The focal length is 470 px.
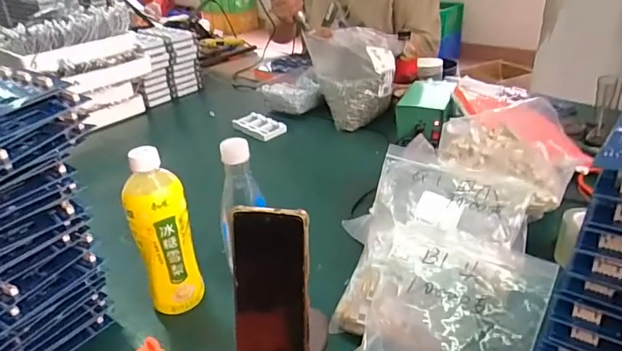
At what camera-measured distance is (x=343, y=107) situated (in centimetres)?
99.7

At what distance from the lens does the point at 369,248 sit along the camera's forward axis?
1.816 feet

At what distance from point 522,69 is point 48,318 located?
7.174 ft

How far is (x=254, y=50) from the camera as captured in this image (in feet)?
5.264

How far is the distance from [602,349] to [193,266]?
16.78 inches

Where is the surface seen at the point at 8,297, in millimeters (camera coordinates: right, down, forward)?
(-297, 120, 461)

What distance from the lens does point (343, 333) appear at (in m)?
0.534

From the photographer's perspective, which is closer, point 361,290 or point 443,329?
point 443,329

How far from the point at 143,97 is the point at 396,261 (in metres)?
0.899

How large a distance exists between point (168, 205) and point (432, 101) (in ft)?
1.808

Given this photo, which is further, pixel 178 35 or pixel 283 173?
pixel 178 35

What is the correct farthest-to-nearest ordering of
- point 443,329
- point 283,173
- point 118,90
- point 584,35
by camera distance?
1. point 584,35
2. point 118,90
3. point 283,173
4. point 443,329

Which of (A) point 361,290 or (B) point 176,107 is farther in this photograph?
(B) point 176,107

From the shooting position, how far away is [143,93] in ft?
3.896

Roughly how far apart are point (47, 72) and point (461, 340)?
929mm

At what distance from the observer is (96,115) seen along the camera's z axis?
109.0 centimetres

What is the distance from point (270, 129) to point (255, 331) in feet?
1.797

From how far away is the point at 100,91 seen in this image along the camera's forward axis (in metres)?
1.065

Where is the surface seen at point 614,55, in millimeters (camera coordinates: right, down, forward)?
(1110, -440, 1715)

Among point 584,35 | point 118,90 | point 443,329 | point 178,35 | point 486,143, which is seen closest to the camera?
point 443,329

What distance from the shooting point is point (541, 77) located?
6.404 feet

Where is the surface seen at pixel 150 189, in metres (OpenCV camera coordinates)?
(-0.176, 0.015, 0.513)

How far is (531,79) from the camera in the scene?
199.9 centimetres
